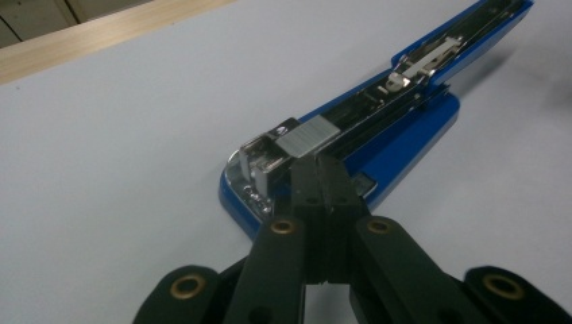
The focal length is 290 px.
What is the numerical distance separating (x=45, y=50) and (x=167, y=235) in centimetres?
23.5

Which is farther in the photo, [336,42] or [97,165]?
[336,42]

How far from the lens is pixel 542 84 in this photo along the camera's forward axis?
7.28 inches

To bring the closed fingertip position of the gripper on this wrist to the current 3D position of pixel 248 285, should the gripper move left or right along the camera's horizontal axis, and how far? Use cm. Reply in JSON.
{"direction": "left", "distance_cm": 1.6}

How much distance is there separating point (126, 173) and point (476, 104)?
198mm

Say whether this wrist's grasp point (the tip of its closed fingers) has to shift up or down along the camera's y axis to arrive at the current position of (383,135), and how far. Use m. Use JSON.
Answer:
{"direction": "up", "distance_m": 0.020}

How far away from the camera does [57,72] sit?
0.629ft

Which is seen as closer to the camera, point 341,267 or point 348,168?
point 341,267

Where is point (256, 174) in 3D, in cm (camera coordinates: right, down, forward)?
(-0.9, 0.4, 8.7)

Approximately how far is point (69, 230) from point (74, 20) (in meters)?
1.303

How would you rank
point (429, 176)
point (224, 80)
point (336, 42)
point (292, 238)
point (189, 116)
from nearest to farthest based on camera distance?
point (292, 238), point (429, 176), point (189, 116), point (224, 80), point (336, 42)

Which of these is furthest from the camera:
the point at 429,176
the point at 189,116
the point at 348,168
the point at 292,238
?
the point at 189,116

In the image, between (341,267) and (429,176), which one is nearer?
(341,267)

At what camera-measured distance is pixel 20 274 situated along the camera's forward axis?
0.368 ft

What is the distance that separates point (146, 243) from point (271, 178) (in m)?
0.069

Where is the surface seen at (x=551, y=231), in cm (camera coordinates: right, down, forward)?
(11.2, 2.9, 12.3)

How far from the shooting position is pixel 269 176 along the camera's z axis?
0.280ft

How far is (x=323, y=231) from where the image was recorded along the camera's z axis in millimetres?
75

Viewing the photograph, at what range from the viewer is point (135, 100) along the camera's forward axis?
0.175 metres

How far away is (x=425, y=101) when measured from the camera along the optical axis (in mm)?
146

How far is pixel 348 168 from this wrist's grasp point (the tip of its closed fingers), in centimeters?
1.6

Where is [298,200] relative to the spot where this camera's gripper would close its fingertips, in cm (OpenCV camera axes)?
(-0.6, 0.2, -3.8)

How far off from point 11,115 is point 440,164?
0.237 meters

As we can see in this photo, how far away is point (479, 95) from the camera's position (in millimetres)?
178

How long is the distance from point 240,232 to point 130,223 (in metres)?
0.048

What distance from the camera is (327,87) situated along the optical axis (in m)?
0.183

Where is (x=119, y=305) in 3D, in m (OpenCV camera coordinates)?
(-0.061, 0.052, 0.105)
